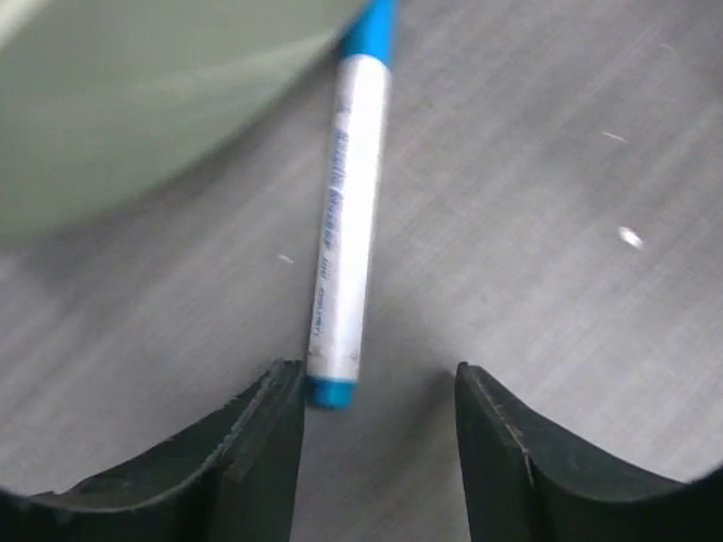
Operator: From the blue cap located at (373, 33), how far is the open pale green drawer located at (93, 81)?
Robot: Approximately 9.2cm.
Operator: How far are the spot at pixel (497, 468) and the spot at pixel (684, 316) from each other?
Robot: Approximately 9.4cm.
Operator: For this photo, is the open pale green drawer located at (93, 81) or the blue cap located at (373, 33) closer to the camera?
Robot: The open pale green drawer.
Operator: For this image, determine the depth of the spot at pixel (175, 445).
Robot: Approximately 9.2cm.
Operator: How far does the camera sit from the spot at pixel (497, 468)?
Robot: Approximately 9.5cm.
Operator: Checking: how far is the spot at pixel (667, 460) from my camera right now?
Robot: Approximately 15.0cm.
Operator: please estimate depth for the spot at pixel (215, 262)
Robot: Approximately 16.1cm.
Operator: Please report the distance between the lens and the spot at pixel (73, 419).
Robot: Approximately 15.3cm.
